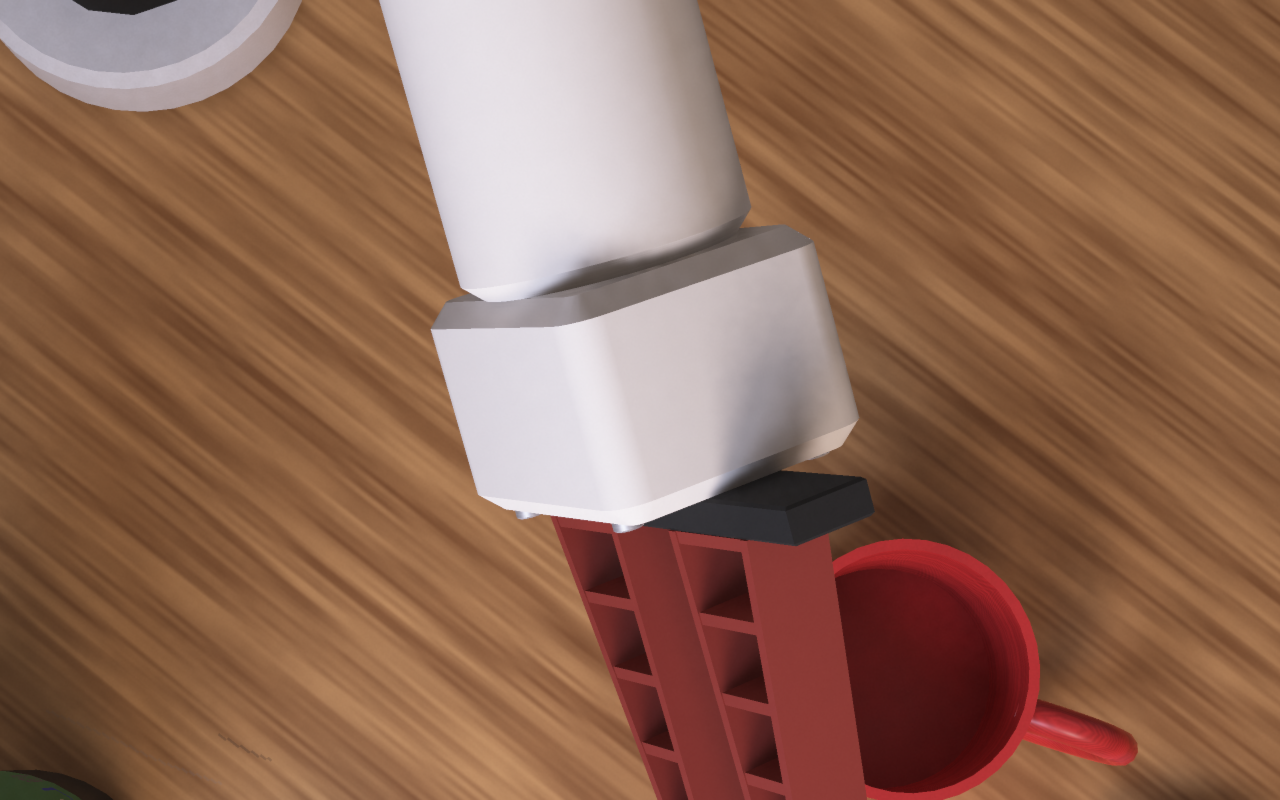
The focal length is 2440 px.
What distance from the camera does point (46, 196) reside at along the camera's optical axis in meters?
0.78

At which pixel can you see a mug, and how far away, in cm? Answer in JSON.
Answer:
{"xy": [947, 674], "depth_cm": 75.1}

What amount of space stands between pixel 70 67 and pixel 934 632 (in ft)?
1.04

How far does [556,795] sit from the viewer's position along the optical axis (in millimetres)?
749

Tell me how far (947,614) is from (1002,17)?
193mm

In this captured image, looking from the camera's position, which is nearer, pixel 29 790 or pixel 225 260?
pixel 29 790

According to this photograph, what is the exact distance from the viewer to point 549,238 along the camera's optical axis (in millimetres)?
362

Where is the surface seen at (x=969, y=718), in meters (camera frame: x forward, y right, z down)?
(0.749, 0.101, 0.098)

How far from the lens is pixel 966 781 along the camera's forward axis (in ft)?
2.20

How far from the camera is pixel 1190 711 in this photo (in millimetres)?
754

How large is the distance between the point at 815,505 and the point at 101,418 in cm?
45.9

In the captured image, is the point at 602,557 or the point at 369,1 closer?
the point at 602,557

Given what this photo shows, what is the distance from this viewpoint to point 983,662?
75.2cm

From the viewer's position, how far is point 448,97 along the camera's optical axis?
1.193 feet

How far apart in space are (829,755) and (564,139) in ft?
0.34

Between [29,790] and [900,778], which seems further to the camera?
[900,778]

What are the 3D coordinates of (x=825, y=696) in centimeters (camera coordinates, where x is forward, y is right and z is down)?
(37.3, 2.8, 4.5)

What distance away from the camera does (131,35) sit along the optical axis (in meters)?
0.75
